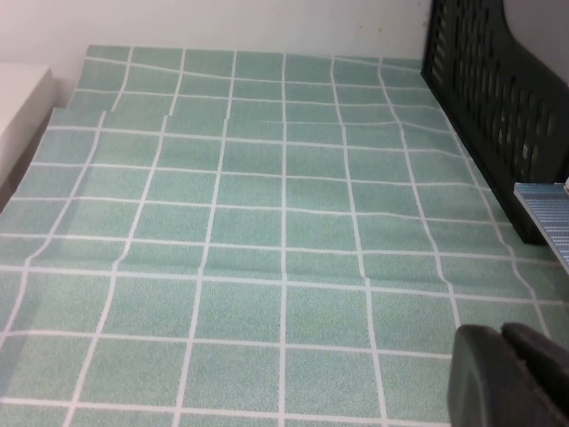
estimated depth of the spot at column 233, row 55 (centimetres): 58.9
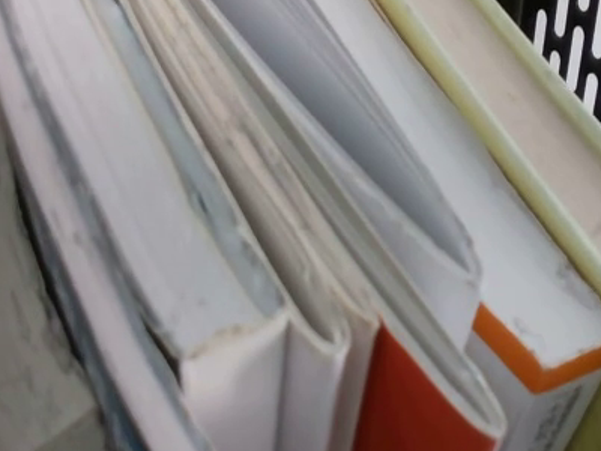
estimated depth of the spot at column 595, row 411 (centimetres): 15.3
